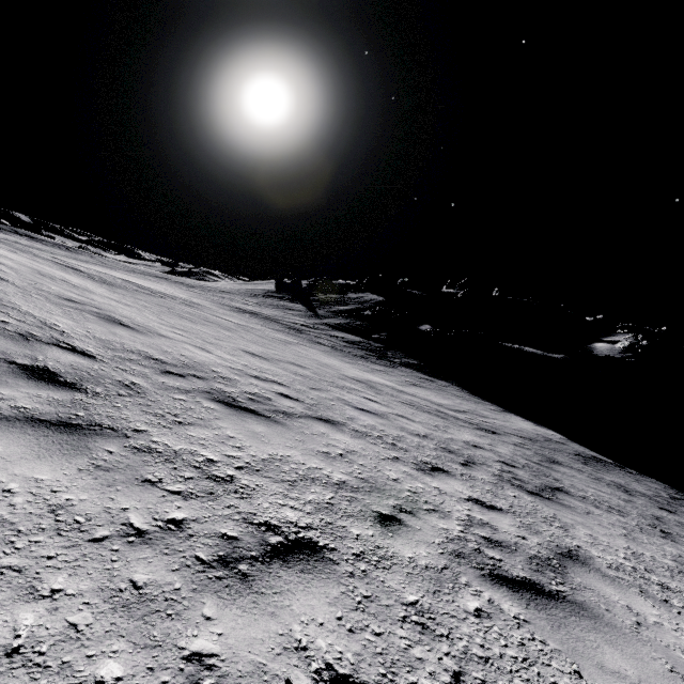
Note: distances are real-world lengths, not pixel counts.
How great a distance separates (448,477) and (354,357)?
1550cm

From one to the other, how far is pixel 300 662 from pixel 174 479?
1.68 m

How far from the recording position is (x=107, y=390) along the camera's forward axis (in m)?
4.05

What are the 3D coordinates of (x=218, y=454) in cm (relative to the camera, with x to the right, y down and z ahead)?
(-128, 117, 356)

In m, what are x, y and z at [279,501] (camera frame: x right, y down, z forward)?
(-0.57, 1.45, 3.11)

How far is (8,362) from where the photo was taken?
3.59 m

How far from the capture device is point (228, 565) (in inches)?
83.8

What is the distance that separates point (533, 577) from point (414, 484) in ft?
5.61

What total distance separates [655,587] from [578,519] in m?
1.77

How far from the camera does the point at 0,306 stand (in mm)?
4992

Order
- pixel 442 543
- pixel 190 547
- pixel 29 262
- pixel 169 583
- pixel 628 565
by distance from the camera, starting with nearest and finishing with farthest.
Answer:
pixel 169 583, pixel 190 547, pixel 442 543, pixel 628 565, pixel 29 262

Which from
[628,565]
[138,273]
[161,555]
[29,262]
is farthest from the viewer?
[138,273]

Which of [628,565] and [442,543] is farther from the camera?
[628,565]

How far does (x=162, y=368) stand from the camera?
5758 millimetres

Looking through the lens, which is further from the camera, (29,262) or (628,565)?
(29,262)

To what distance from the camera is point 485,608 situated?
2.70m

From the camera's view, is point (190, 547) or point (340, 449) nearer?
point (190, 547)

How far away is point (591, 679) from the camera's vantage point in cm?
236

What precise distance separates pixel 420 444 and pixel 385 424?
0.96m

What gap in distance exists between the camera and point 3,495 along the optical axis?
2.00 meters

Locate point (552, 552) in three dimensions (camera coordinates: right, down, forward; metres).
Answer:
(2.64, 2.64, 4.30)

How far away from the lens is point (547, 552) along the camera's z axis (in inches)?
167

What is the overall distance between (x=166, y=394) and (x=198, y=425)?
3.18 ft
